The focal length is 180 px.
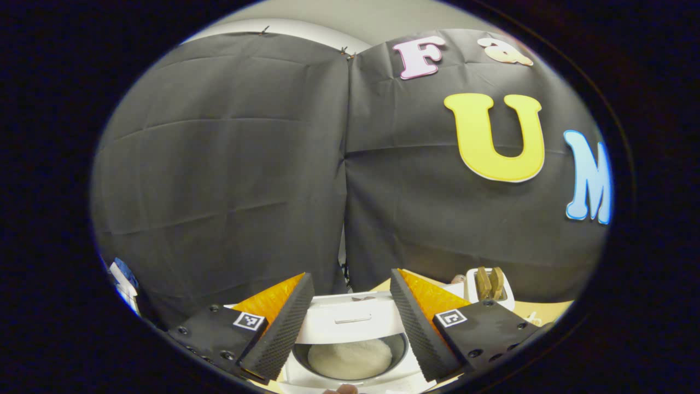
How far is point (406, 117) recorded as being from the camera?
53.5 cm

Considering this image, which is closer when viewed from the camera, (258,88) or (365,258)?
(258,88)

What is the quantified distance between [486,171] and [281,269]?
79.3 centimetres

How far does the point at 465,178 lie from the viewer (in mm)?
426

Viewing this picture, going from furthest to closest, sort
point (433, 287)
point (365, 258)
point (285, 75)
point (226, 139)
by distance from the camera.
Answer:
point (365, 258) > point (285, 75) > point (226, 139) > point (433, 287)

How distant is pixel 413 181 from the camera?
0.561 meters

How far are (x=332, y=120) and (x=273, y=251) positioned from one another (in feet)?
2.097

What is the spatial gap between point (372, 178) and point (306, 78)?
1.950 feet

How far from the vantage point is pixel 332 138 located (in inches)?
26.50

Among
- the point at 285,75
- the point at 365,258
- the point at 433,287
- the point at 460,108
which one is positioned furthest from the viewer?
the point at 365,258

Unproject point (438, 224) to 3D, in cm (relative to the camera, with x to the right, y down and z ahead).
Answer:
(28.8, 9.0, 51.4)

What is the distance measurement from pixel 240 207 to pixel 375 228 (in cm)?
53.4

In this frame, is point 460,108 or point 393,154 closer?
point 460,108

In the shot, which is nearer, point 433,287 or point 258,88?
point 433,287

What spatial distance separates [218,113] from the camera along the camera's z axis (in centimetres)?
40.7

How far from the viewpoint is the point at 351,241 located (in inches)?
33.22

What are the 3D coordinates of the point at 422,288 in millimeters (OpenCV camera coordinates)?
(54, 74, 106)

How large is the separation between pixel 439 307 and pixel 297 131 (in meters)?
0.688

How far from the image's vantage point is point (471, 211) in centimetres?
42.6

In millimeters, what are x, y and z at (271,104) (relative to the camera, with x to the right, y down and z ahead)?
(-299, -416, 522)

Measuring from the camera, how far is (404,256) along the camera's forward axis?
627 mm

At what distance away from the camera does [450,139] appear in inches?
17.21

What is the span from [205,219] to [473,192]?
0.847m
